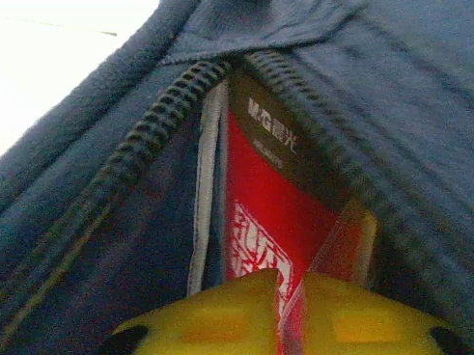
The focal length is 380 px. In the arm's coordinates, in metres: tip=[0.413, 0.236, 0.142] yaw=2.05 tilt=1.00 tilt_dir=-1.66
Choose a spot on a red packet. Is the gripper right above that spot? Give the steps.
Red packet: at (269, 218)
Going straight down, the gripper lands at: (290, 289)
Gap right in the image ≈ -0.019 m
Gap up in the image ≈ 0.015 m
Image right, in the arm's axes = (cos(yaw), sin(yaw)) = (cos(2.05), sin(2.05)) = (-0.461, 0.887)
Image up, in the arm's axes = (-sin(yaw), cos(yaw)) = (-0.887, -0.461)
Move = gap right * image right + gap up * image up = -0.019 * (-0.461, 0.887) + 0.015 * (-0.887, -0.461) = (-0.005, -0.024) m
Goal = tip + move = (0.413, 0.236) + (-0.005, -0.024) = (0.408, 0.212) m
Distance to move = sqrt((-0.005)^2 + (-0.024)^2) = 0.025 m
Lined up (within 0.02 m)? 0.025 >= 0.02, so no
